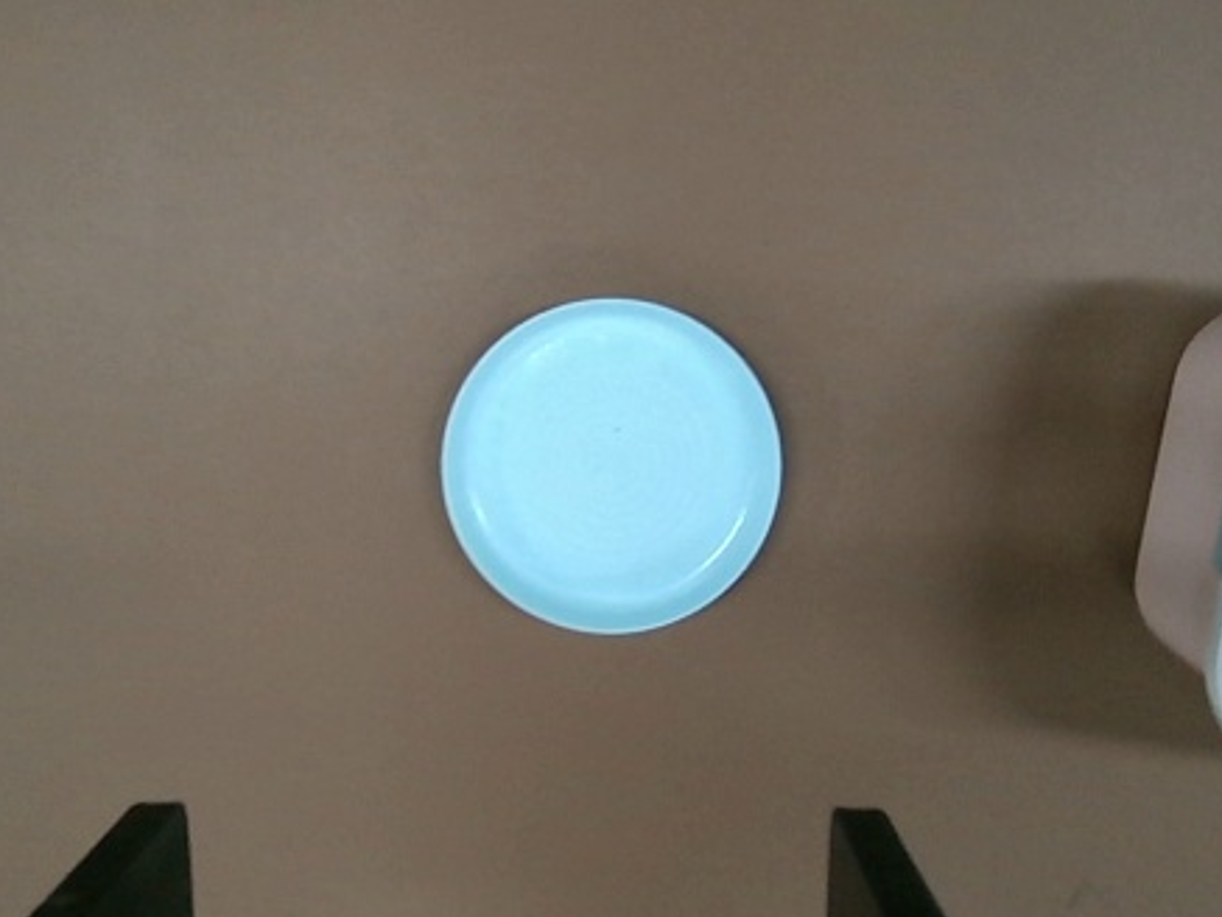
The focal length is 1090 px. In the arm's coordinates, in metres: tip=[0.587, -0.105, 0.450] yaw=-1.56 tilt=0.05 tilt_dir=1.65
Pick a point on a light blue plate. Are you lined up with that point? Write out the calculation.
Light blue plate: at (613, 434)
Where the gripper would land: (600, 497)
Offset right in the image ≈ 0.008 m
Offset up in the image ≈ 0.035 m
Image right, in the arm's axes = (cos(yaw), sin(yaw)) = (cos(-1.56), sin(-1.56)) = (0.011, -1.000)
Image up, in the arm's axes = (-sin(yaw), cos(yaw)) = (1.000, 0.011)
Move = offset right · image right + offset up · image up = 0.008 · (0.011, -1.000) + 0.035 · (1.000, 0.011) = (0.035, -0.008) m
Target = tip + move = (0.587, -0.105) + (0.035, -0.008) = (0.622, -0.113) m
Distance to move = √(0.035² + (-0.008)²) = 0.036 m
Lined up (within 0.02 m)? 0.036 ≥ 0.02, so no
